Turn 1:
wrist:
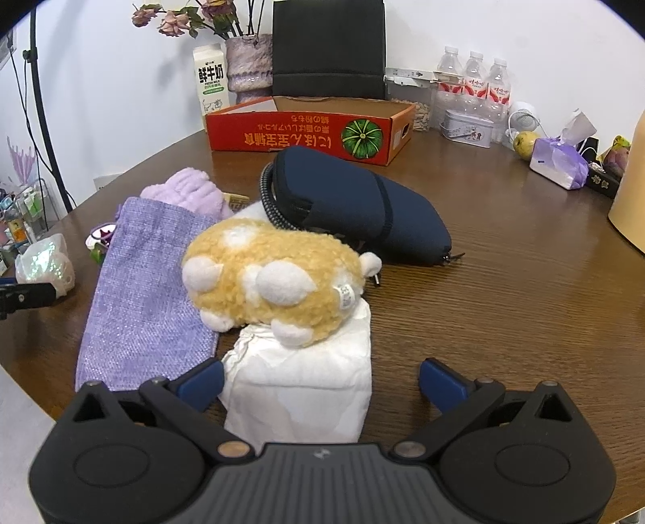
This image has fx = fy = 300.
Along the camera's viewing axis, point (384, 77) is 50.2 centimetres out.
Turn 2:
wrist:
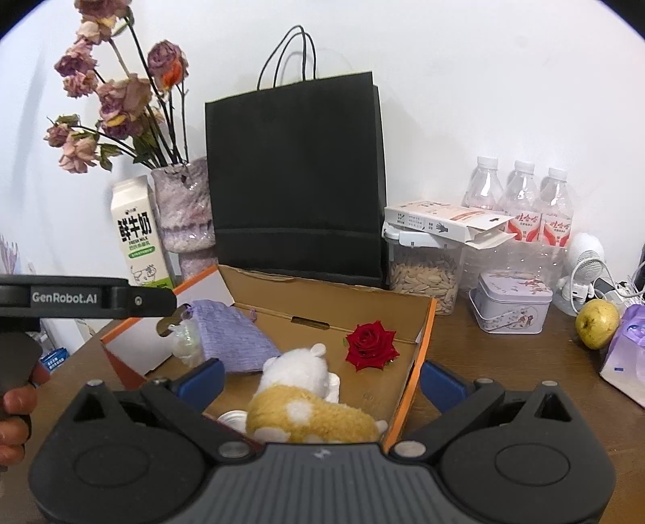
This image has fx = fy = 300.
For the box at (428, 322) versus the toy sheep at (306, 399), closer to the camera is the toy sheep.
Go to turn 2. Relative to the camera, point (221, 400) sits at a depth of 29.4 centimetres.
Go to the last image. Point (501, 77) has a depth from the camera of 30.3 centimetres.
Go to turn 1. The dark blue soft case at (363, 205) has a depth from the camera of 17.5 centimetres.
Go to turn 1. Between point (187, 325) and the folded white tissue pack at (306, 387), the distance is 9.0 centimetres.
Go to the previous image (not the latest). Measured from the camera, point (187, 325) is 17.5 centimetres away.
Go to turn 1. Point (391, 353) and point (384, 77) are 59.2 centimetres apart.
